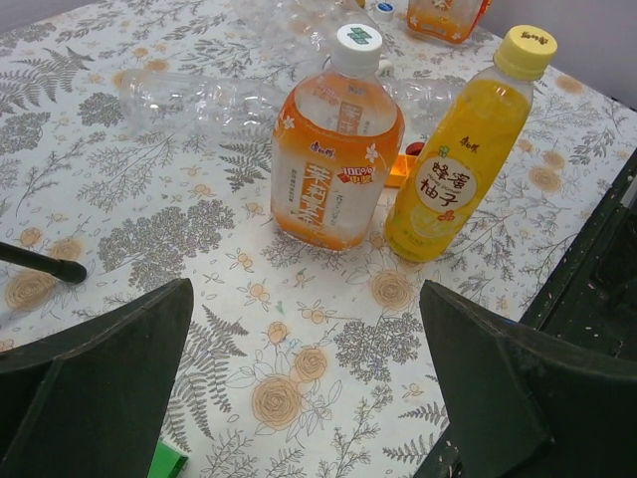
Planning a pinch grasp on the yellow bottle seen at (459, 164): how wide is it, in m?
0.053 meters
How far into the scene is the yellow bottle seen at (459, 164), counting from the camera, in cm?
28.2 centimeters
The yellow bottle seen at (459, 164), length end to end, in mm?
215 millimeters
